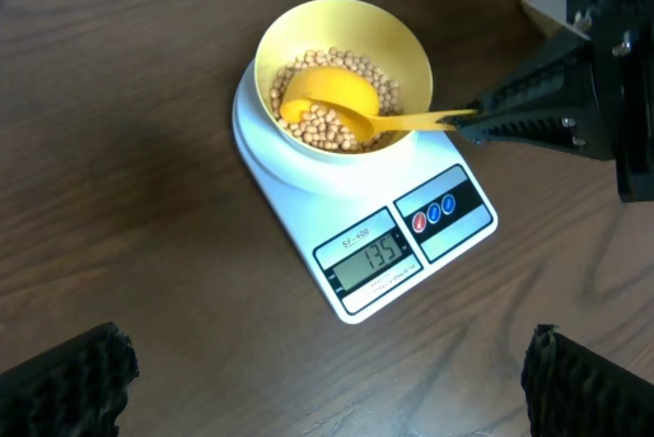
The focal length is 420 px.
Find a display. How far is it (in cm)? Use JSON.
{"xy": [378, 254], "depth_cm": 30.8}
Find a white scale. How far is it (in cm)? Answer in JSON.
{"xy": [382, 215], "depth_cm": 31.3}
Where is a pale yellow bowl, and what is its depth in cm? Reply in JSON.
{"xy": [342, 23], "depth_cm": 30.3}
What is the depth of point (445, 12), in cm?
40.6
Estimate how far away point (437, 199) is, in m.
0.32
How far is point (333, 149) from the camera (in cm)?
29.6
